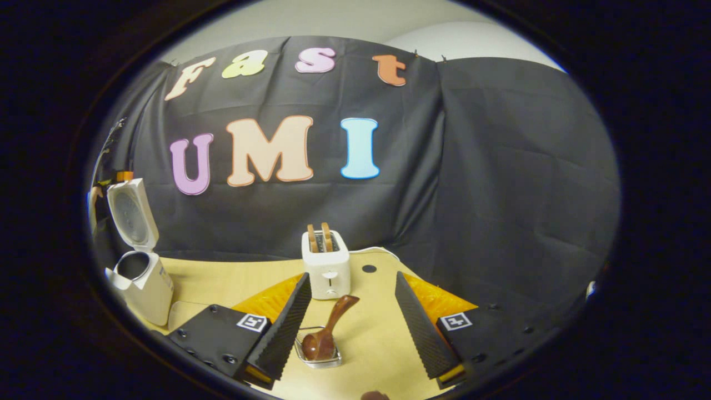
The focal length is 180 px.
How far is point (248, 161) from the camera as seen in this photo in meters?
0.620

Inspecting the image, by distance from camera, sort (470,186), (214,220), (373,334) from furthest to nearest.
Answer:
(470,186), (214,220), (373,334)

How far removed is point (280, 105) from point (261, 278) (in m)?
0.785

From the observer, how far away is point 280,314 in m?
0.078

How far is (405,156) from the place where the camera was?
809 mm

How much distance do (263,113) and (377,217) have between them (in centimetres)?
74.3

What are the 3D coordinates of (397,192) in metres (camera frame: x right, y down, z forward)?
(0.201, -0.063, 0.826)

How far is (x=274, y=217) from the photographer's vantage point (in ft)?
2.365

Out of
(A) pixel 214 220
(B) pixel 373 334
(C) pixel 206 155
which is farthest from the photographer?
(A) pixel 214 220

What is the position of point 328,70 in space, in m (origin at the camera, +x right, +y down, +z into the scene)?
(-0.131, -0.749, 0.636)

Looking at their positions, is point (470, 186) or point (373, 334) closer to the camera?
point (373, 334)

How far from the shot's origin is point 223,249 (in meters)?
0.658

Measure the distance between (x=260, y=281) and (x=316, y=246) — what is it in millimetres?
271

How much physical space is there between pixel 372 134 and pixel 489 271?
0.906 metres

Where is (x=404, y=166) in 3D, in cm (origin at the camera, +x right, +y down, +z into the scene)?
(23.4, -20.4, 81.1)

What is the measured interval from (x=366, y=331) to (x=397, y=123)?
95.7cm

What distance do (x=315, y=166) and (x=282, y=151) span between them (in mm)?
159

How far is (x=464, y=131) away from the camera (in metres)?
0.726

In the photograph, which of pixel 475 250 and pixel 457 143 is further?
pixel 457 143

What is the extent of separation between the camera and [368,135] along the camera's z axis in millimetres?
767

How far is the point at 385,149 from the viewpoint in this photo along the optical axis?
2.634 feet

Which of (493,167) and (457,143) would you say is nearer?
(493,167)

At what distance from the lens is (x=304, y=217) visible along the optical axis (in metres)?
0.771
